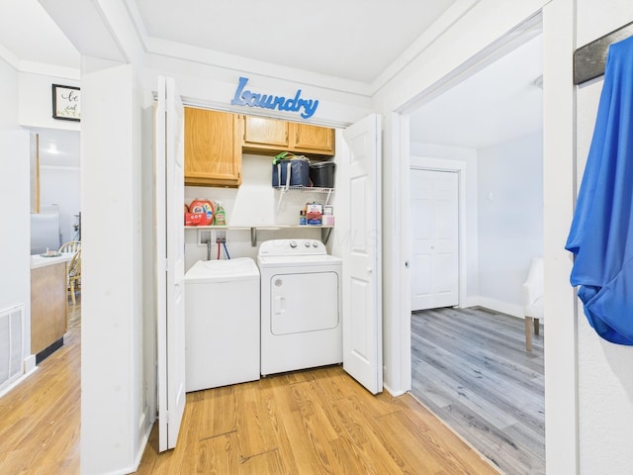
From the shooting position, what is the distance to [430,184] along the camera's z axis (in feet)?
13.4

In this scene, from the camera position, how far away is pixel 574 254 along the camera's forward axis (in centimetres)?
101

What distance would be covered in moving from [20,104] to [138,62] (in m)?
1.40

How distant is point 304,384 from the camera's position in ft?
7.19

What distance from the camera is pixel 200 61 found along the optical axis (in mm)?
1877

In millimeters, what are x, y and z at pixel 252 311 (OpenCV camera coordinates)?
(-501, 578, 2211)

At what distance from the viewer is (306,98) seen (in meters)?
2.16

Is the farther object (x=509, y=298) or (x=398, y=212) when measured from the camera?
(x=509, y=298)

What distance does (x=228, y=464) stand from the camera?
144 centimetres

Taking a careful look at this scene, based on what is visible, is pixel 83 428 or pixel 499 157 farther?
pixel 499 157

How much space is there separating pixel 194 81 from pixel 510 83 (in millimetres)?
2495

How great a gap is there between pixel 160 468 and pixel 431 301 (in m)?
3.63

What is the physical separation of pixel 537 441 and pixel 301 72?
9.17 ft

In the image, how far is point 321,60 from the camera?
201 cm

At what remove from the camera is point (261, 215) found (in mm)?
2885

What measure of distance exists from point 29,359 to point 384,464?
9.26 ft

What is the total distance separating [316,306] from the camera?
240 centimetres

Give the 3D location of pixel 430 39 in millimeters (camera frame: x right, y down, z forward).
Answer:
(674, -1170, 1662)

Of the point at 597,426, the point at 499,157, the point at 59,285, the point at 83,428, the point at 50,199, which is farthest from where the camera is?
the point at 50,199

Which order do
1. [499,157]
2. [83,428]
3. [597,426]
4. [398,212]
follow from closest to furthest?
[597,426] < [83,428] < [398,212] < [499,157]

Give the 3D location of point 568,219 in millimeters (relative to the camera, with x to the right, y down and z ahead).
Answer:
(919, -67, 1029)

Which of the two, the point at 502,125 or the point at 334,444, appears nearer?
the point at 334,444

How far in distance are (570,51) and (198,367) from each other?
2.63 m
